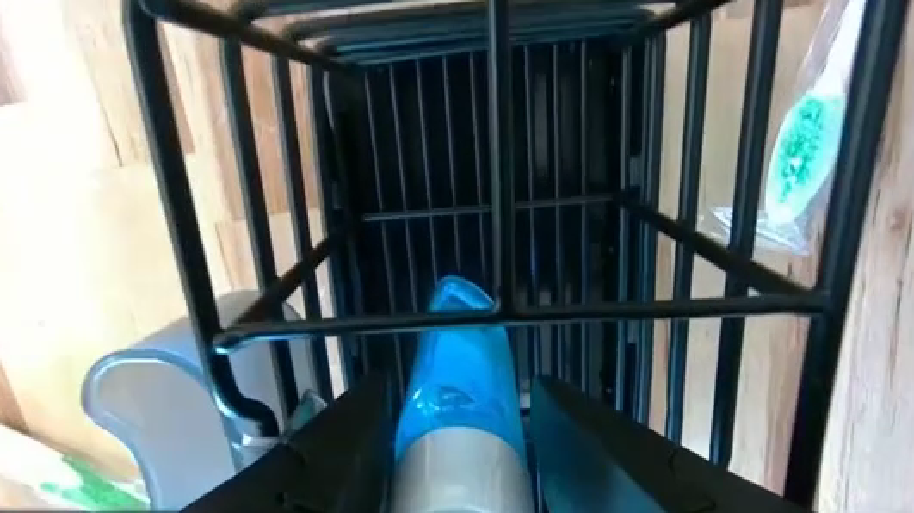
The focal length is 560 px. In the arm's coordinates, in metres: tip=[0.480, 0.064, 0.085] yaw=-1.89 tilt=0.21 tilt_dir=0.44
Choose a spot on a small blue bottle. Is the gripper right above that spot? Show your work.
Small blue bottle: at (448, 446)
Spot straight below the gripper: (461, 408)
Offset right in the image: about 0.000 m
Offset up in the image: about 0.005 m (measured parallel to the ground, though from here the point appears below the landing spot)
Image right, in the arm's axes = (cos(yaw), sin(yaw)) = (cos(-1.89), sin(-1.89)) = (-0.314, -0.949)
Image up, in the arm's axes = (-sin(yaw), cos(yaw)) = (0.949, -0.314)
Move = offset right * image right + offset up * image up = 0.000 * (-0.314, -0.949) + 0.005 * (0.949, -0.314) = (0.005, -0.002) m
Target = tip + move = (0.480, 0.064) + (0.005, -0.002) = (0.485, 0.062) m
Distance to move = sqrt(0.005^2 + (-0.002)^2) = 0.005 m
Lined up (within 0.02 m)? 0.005 < 0.02, so yes
